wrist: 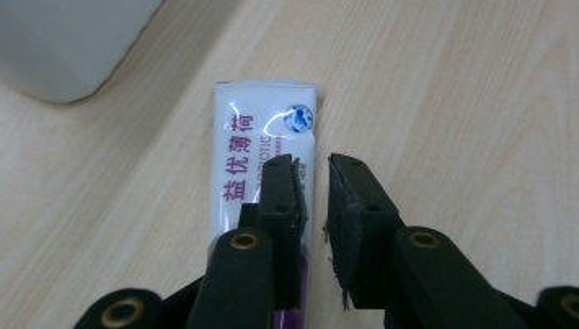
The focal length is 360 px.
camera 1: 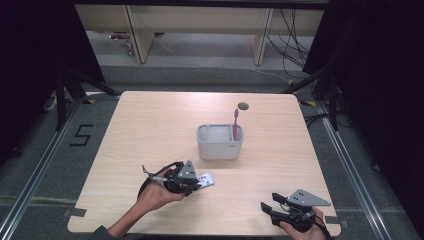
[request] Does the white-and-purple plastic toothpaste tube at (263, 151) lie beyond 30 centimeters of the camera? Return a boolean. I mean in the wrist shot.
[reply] false
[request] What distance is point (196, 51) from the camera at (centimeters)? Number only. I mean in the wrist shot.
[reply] 16.8
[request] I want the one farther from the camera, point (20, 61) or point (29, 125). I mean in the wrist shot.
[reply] point (29, 125)
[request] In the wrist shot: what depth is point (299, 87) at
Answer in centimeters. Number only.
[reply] 14.8
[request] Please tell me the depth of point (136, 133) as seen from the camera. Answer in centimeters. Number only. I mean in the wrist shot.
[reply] 15.5
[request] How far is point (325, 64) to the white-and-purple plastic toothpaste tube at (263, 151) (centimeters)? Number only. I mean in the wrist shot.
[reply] 5.5
